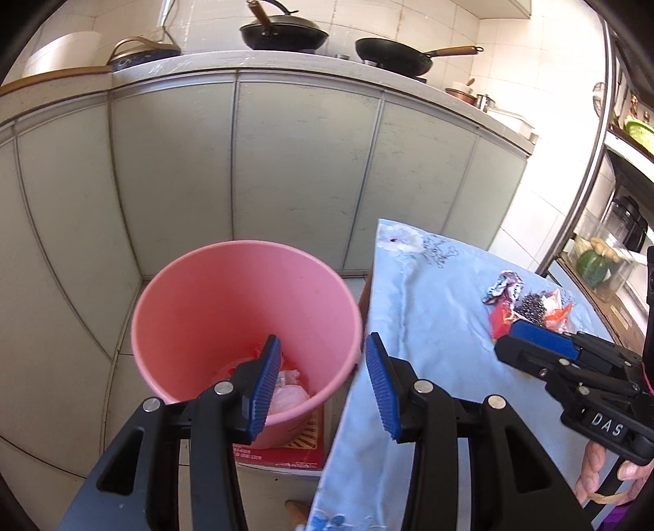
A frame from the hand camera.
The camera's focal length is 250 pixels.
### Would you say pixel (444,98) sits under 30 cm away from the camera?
no

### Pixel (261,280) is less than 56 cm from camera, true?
yes

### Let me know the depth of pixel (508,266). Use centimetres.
37.7

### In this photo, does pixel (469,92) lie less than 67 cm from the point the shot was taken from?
no

